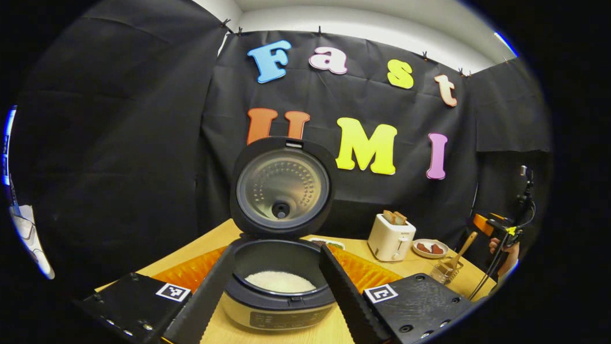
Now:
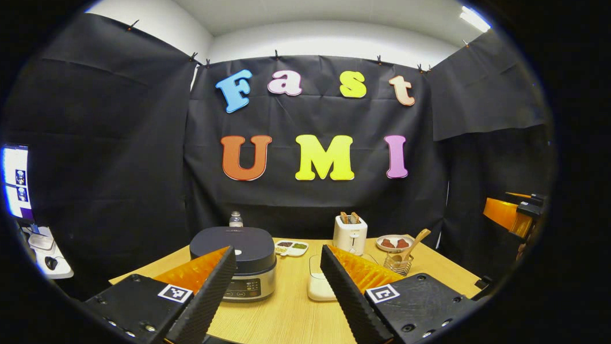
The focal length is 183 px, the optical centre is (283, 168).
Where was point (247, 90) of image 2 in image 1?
[284, 61]
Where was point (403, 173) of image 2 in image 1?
[441, 174]
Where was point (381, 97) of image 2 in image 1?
[426, 92]
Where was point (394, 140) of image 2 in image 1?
[437, 139]
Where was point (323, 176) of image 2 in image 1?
[363, 167]
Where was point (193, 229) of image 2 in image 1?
[201, 214]
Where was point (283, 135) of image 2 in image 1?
[323, 114]
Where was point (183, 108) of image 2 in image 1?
[207, 72]
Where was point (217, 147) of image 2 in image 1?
[242, 120]
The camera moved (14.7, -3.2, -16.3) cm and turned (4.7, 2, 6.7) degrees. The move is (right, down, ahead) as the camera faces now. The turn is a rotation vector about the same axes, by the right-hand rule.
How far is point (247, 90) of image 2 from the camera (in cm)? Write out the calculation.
Same point in image 1: (284, 61)
Lens distortion: too large to triangulate
Estimated depth ~ 115.4 cm
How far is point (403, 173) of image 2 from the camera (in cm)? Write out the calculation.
Same point in image 1: (441, 174)
Lens distortion: too large to triangulate
Estimated depth ~ 100.3 cm
